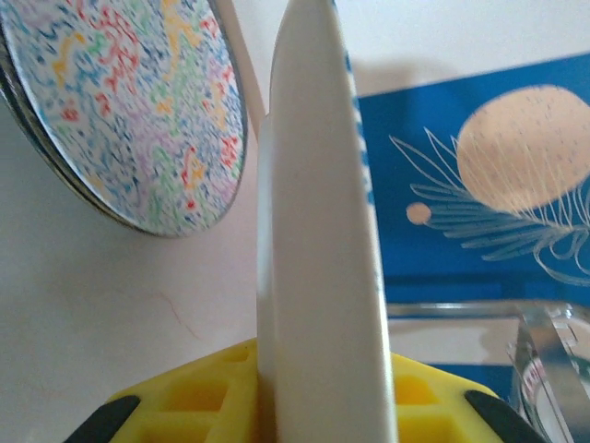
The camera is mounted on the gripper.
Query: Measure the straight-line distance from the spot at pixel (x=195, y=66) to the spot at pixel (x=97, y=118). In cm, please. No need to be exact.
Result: 14 centimetres.
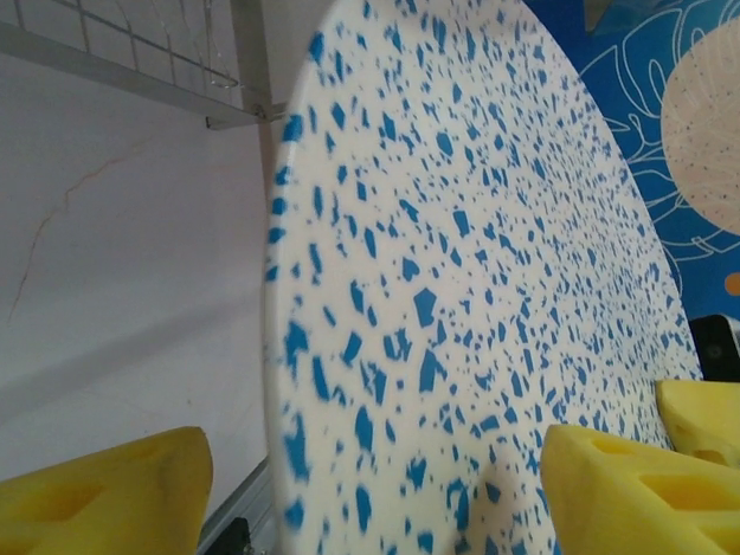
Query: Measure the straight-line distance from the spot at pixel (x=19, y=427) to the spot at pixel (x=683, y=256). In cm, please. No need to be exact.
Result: 62 centimetres.
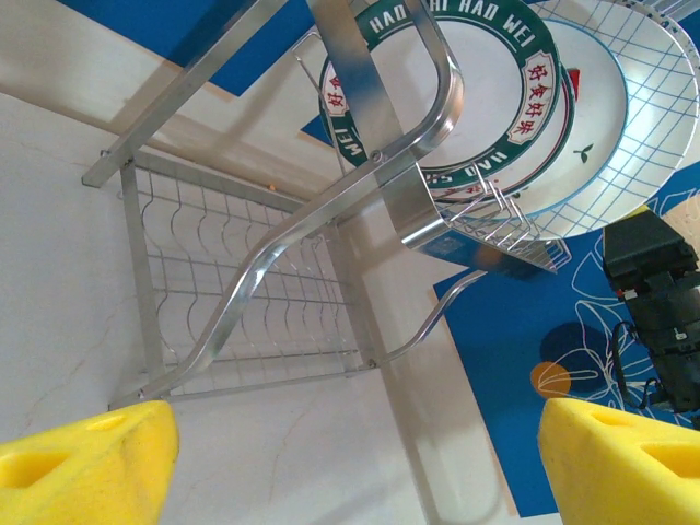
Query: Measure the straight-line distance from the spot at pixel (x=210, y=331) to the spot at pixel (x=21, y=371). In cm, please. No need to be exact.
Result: 18 centimetres.
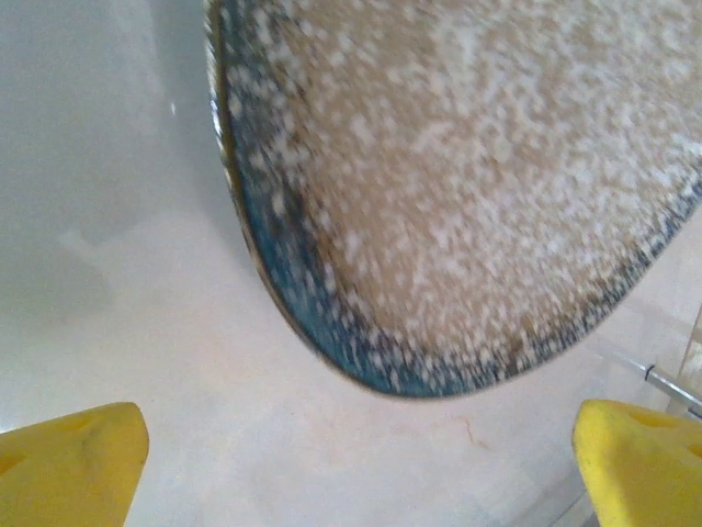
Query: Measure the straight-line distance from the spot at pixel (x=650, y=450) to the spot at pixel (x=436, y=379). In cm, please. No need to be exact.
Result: 10 centimetres.
